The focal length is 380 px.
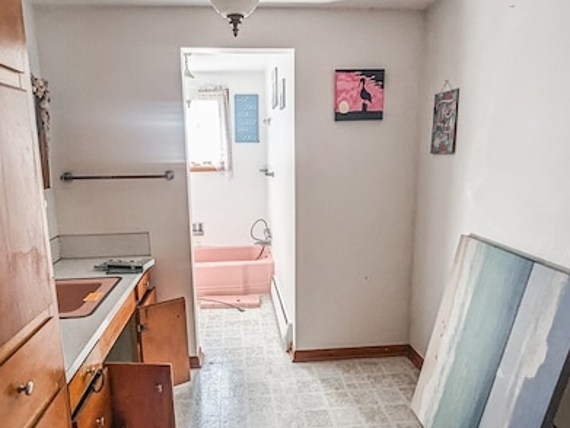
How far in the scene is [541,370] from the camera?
1.40 metres

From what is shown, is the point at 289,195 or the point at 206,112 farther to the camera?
the point at 206,112

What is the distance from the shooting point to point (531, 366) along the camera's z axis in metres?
1.44

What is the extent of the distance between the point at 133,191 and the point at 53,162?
1.57ft

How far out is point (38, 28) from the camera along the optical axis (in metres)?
2.02

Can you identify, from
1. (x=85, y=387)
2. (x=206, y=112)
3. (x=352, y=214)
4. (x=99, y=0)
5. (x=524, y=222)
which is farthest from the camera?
(x=206, y=112)

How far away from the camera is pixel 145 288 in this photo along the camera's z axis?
223 centimetres

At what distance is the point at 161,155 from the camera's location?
224cm

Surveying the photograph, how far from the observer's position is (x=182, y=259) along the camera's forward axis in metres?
2.36

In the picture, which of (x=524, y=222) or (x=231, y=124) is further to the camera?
(x=231, y=124)

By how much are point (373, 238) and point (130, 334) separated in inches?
62.7

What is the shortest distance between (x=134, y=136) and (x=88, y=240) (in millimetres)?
711

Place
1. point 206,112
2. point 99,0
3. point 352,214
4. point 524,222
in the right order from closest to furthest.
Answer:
point 524,222, point 99,0, point 352,214, point 206,112

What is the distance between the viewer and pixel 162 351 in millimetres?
2152

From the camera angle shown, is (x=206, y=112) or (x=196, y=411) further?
(x=206, y=112)

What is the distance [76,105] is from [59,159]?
334 mm

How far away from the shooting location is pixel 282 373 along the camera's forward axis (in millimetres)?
2469

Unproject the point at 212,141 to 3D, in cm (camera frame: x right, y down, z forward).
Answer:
(-82, -80, 415)

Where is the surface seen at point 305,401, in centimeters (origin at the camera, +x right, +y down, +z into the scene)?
(11, 108, 220)

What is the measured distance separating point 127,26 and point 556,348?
2.48m

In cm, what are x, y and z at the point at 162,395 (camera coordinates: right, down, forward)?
(-48, 71, 145)

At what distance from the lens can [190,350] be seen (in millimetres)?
2497

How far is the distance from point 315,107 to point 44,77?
1572mm
